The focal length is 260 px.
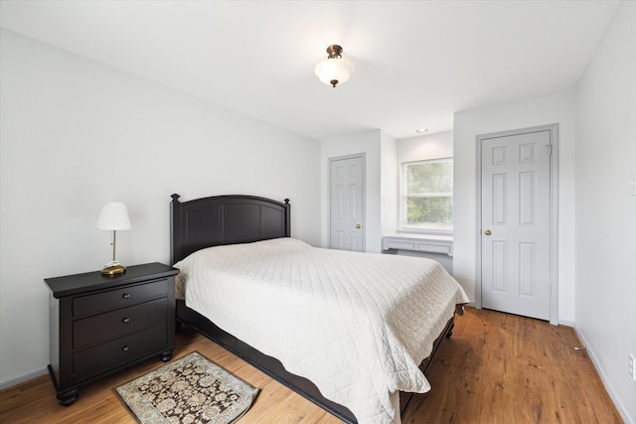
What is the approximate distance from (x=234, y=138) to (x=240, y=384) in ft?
8.30

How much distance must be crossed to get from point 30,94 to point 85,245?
44.3 inches

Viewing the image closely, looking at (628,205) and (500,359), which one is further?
(500,359)

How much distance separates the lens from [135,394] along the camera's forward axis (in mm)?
1714

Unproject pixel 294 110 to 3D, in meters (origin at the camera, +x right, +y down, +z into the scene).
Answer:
(-0.28, -1.23, 3.21)

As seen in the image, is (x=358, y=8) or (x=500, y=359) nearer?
(x=358, y=8)

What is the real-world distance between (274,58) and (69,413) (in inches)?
107

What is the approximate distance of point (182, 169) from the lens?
2.70 m

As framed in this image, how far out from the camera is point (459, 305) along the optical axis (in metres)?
2.34

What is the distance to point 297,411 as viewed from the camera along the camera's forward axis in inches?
62.1

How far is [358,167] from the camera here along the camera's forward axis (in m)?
4.13

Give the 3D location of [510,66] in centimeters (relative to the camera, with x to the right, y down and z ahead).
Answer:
(161, -122, 221)

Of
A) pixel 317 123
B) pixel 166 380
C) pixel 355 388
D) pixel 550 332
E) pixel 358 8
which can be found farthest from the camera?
pixel 317 123

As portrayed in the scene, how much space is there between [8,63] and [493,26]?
323 centimetres

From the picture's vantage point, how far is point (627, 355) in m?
1.47

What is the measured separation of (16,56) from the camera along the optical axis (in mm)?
1802

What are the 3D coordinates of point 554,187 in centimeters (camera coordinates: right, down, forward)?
(245, -26, 274)

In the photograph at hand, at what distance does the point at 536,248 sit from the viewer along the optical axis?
2846mm

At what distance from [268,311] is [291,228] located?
2.31m

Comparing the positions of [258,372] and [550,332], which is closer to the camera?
[258,372]

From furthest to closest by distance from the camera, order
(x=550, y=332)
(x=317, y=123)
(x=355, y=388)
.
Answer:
(x=317, y=123), (x=550, y=332), (x=355, y=388)

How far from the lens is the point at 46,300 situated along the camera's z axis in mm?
1918

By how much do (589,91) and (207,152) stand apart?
11.7 feet
